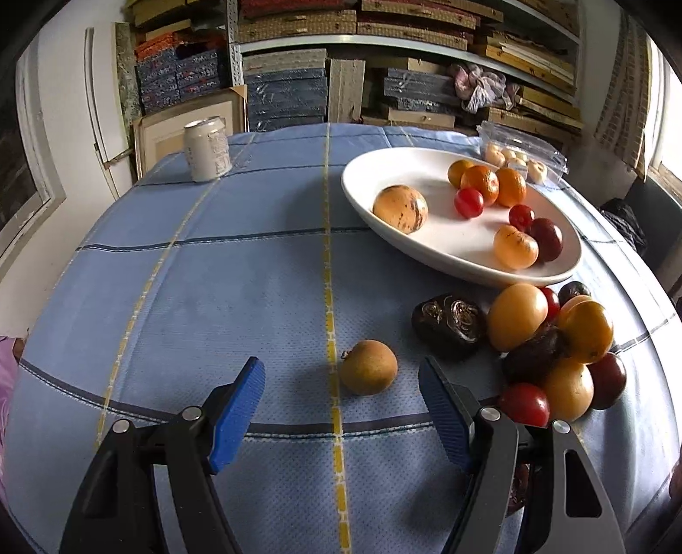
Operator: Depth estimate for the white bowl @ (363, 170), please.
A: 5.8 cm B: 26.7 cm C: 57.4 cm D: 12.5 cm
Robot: B
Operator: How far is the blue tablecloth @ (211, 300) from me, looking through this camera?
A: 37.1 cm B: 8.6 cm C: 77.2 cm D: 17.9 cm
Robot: D
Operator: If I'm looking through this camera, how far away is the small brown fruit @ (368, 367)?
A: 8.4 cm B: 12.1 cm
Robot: B
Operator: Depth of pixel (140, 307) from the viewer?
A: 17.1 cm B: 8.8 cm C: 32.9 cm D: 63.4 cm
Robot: A
